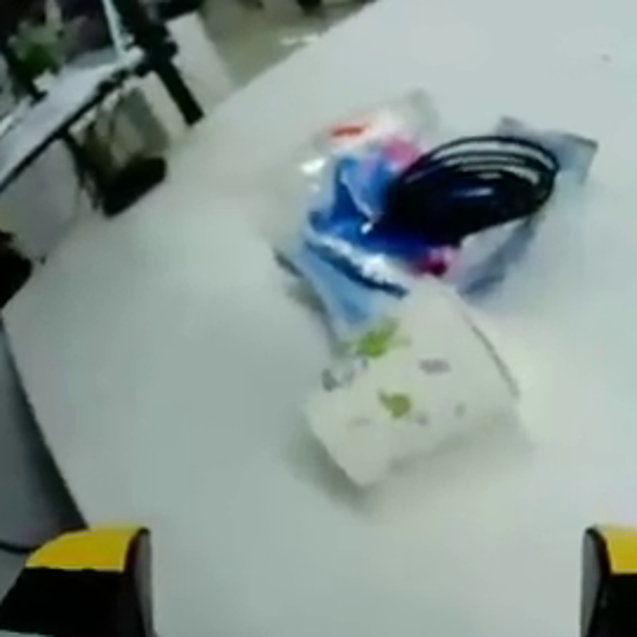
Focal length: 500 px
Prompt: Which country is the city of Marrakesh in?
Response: Marrakesh is in Morocco.

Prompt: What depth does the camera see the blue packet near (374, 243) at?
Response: Around 12.4 inches.

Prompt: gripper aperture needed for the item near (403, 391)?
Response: Around 3.2 inches.

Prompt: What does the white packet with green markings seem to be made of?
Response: It seems to be made of soft plastic or paper.

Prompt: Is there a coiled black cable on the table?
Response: Yes, there is.

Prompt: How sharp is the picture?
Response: Blurry and low in detail

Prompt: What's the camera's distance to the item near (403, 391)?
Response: Around 7.8 inches.

